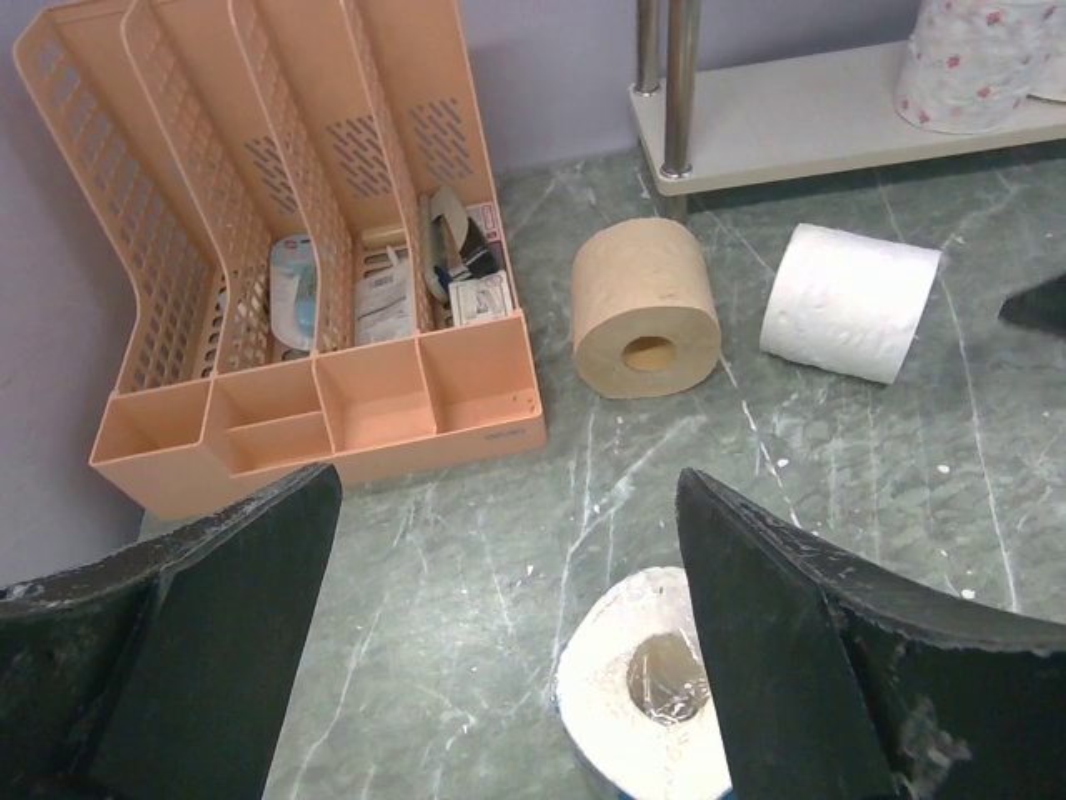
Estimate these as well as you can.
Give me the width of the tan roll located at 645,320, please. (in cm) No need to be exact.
The tan roll located at 645,320: about 11 centimetres.

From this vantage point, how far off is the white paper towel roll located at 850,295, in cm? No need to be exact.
Its depth is about 46 centimetres.

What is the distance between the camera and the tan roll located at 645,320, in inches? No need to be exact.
That's 19 inches.

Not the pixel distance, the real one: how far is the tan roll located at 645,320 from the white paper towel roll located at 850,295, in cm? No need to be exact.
The distance is about 15 centimetres.

